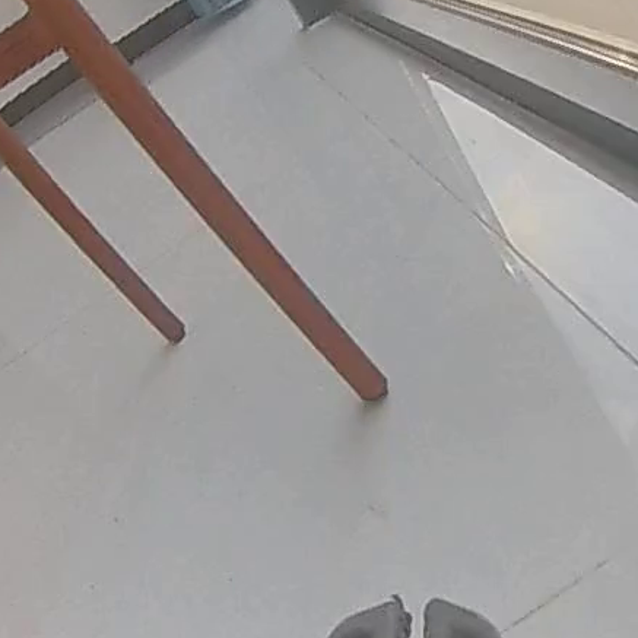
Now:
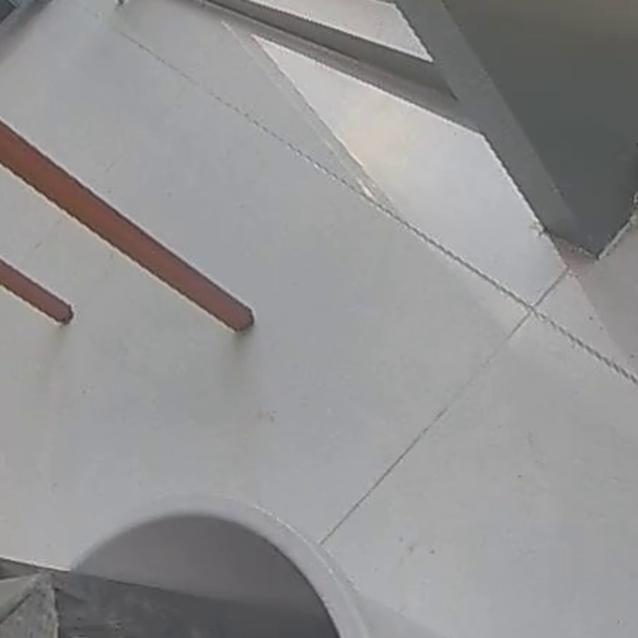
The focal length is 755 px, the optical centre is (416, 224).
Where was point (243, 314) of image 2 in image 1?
[376, 381]
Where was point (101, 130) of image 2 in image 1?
[259, 150]
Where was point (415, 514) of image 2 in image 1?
out of view
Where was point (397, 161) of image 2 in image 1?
[589, 246]
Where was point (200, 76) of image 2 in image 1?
[375, 115]
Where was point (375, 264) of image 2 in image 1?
[546, 360]
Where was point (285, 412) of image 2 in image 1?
[404, 511]
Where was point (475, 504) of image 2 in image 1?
out of view
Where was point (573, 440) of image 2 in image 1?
out of view
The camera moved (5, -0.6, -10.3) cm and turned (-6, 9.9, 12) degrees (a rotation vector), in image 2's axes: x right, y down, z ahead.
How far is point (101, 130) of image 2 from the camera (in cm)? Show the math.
In image 1: (259, 150)
Lens distortion: too large to triangulate
Estimated depth: about 124.4 cm
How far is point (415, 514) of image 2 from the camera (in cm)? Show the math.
In image 1: out of view, so can't triangulate
Estimated depth: about 51.7 cm
